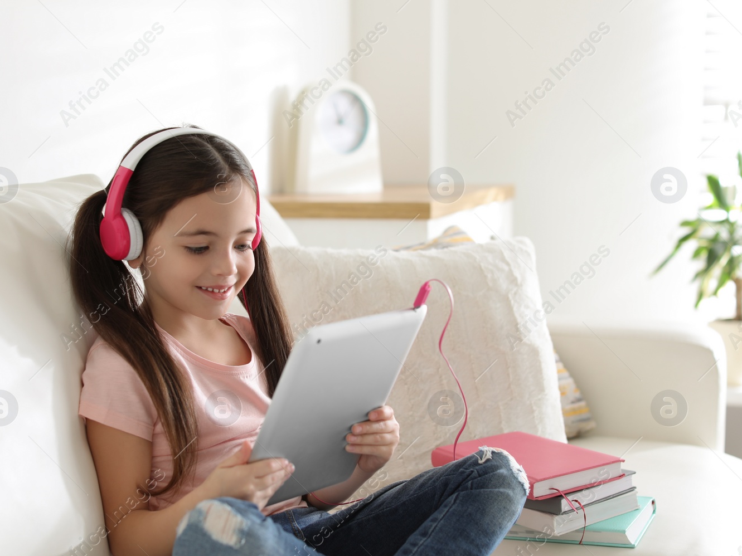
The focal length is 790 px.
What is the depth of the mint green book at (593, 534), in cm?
107.7
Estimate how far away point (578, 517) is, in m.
1.074
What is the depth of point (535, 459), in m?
1.111
